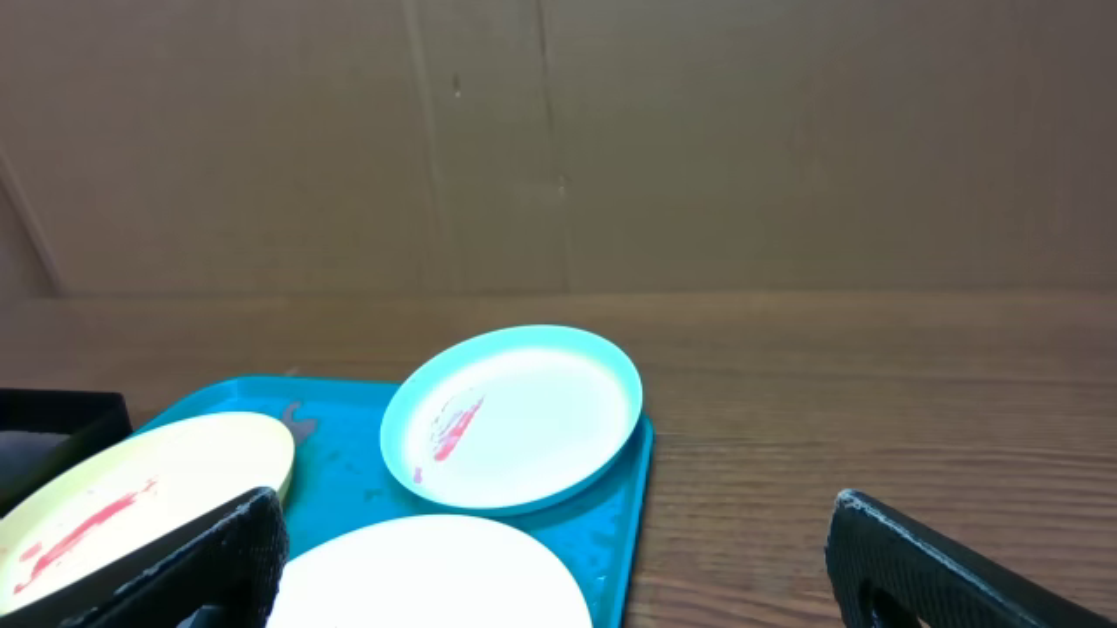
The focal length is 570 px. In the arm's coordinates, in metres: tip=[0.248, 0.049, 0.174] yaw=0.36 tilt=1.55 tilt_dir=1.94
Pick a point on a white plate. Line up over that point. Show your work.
White plate: at (428, 573)
Spot straight below the gripper: below the picture
Gap right in the picture ≈ -0.090 m
Gap up in the picture ≈ 0.141 m
Picture right, in the arm's axes = (cos(yaw), sin(yaw)) = (cos(0.36), sin(0.36)) = (0.936, 0.352)
Picture up, in the arm's axes = (-sin(yaw), cos(yaw)) = (-0.352, 0.936)
Move = gap right × picture right + gap up × picture up = -0.090 × (0.936, 0.352) + 0.141 × (-0.352, 0.936) = (-0.134, 0.100) m
New position = tip + move = (0.248, 0.049) + (-0.134, 0.100) = (0.114, 0.149) m
Distance to move = √((-0.134)² + 0.100²) = 0.167 m
Lined up already (within 0.02 m)? 0.167 ≥ 0.02, so no
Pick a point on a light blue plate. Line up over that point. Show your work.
Light blue plate: at (515, 419)
Spot straight below the gripper: below the picture
Gap right in the picture ≈ -0.051 m
Gap up in the picture ≈ 0.270 m
Picture right, in the arm's axes = (cos(yaw), sin(yaw)) = (cos(0.36), sin(0.36)) = (0.936, 0.352)
Picture up, in the arm's axes = (-sin(yaw), cos(yaw)) = (-0.352, 0.936)
Move = gap right × picture right + gap up × picture up = -0.051 × (0.936, 0.352) + 0.270 × (-0.352, 0.936) = (-0.143, 0.235) m
New position = tip + move = (0.248, 0.049) + (-0.143, 0.235) = (0.105, 0.284) m
Distance to move = √((-0.143)² + 0.235²) = 0.275 m
Lined up already (within 0.02 m)? 0.275 ≥ 0.02, so no
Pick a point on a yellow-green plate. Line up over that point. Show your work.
Yellow-green plate: at (150, 489)
Spot straight below the gripper: below the picture
Gap right in the picture ≈ -0.317 m
Gap up in the picture ≈ 0.237 m
Picture right, in the arm's axes = (cos(yaw), sin(yaw)) = (cos(0.36), sin(0.36)) = (0.936, 0.352)
Picture up, in the arm's axes = (-sin(yaw), cos(yaw)) = (-0.352, 0.936)
Move = gap right × picture right + gap up × picture up = -0.317 × (0.936, 0.352) + 0.237 × (-0.352, 0.936) = (-0.380, 0.110) m
New position = tip + move = (0.248, 0.049) + (-0.380, 0.110) = (-0.132, 0.159) m
Distance to move = √((-0.380)² + 0.110²) = 0.396 m
Lined up already (within 0.02 m)? 0.396 ≥ 0.02, so no
